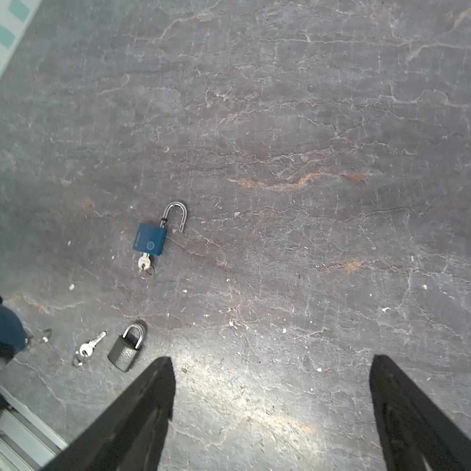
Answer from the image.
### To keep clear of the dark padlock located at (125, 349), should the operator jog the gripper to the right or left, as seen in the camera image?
right

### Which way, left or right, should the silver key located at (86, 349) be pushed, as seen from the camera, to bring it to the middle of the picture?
right

